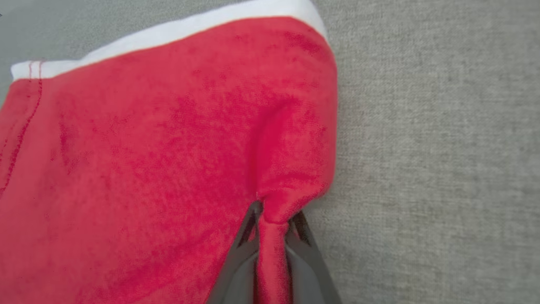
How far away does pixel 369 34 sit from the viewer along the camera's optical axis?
12.3 cm

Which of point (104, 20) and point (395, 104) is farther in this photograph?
point (104, 20)

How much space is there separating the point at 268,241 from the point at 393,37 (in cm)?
10.3

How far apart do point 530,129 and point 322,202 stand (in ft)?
0.245

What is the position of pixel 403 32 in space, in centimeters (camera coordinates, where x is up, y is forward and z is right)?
(5.1, 11.7, 5.7)

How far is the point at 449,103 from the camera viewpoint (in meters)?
0.099

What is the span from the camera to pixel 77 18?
237 millimetres

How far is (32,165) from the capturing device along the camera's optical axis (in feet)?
0.422

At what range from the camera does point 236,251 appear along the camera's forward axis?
0.074 m

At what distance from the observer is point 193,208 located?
10.8cm

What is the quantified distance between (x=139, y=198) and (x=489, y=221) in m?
0.130

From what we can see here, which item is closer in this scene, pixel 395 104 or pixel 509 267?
pixel 509 267

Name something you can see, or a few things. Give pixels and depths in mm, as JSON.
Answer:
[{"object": "garment", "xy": [143, 157], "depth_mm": 113}]

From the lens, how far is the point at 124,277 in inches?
3.86

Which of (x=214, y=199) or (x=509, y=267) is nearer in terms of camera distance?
(x=509, y=267)

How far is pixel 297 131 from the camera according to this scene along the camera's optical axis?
0.290 ft

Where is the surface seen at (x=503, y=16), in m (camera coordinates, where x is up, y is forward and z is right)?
(0.055, 0.106, 0.094)

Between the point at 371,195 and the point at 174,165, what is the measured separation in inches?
3.18
